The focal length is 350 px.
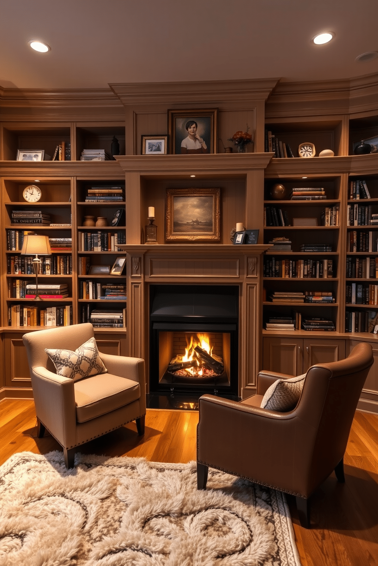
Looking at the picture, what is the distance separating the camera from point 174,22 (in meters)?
2.54

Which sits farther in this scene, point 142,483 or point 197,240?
point 197,240

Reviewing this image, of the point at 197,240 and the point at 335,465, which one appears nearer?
the point at 335,465

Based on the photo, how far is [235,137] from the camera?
343 cm

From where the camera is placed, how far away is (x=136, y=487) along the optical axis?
2164mm

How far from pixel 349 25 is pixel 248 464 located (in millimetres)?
3087

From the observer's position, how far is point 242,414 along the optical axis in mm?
2016

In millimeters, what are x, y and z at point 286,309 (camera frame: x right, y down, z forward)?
(1093, 292, 3967)

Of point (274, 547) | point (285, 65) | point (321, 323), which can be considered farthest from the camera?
point (321, 323)

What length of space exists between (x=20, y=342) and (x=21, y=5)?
116 inches

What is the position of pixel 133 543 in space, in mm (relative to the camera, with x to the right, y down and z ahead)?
(-270, 1279, 1739)

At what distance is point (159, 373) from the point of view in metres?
3.81

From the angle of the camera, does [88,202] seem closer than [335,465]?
No

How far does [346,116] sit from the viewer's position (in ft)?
11.5

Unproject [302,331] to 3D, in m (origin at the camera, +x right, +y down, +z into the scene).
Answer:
(1.17, 0.51, 3.66)

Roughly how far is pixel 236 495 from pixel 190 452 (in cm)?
60

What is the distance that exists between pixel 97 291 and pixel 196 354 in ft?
4.25

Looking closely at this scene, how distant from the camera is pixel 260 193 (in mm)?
3490

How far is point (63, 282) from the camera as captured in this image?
4.12m

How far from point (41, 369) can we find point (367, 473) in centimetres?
243

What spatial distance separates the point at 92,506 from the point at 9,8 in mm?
3214

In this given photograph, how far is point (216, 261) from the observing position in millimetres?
3576

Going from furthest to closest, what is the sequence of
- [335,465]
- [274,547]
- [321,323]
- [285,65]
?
[321,323] > [285,65] > [335,465] > [274,547]
